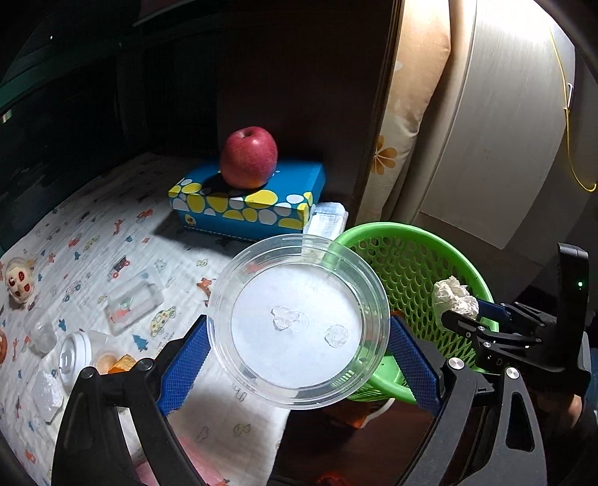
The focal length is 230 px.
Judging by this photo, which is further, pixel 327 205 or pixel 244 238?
pixel 327 205

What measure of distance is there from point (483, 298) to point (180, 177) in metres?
0.688

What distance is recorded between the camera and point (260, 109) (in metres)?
0.355

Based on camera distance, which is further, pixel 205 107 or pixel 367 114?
pixel 205 107

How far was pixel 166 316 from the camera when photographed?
26.2 cm

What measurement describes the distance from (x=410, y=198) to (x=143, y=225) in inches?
30.79

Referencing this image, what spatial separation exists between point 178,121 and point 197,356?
28.85 inches

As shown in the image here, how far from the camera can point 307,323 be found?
4.65 inches

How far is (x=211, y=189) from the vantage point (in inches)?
12.43

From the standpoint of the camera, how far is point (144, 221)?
38.9 cm

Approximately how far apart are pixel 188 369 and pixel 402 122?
27.88 inches

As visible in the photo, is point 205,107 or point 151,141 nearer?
point 205,107

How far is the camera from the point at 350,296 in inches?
4.91

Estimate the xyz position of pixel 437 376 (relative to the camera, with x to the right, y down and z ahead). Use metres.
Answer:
(0.050, 0.044, 0.063)

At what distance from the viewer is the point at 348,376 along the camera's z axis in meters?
0.105

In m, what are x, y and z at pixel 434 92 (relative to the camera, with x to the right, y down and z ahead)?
(0.433, -0.514, 0.498)

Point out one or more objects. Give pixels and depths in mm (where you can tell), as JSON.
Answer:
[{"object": "clear round lid", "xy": [299, 299]}, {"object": "cloth-covered bench", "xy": [111, 239], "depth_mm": 348}, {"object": "red apple", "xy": [248, 157], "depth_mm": 270}, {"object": "blue spotted box", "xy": [261, 197], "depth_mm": 301}]

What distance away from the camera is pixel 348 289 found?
126mm
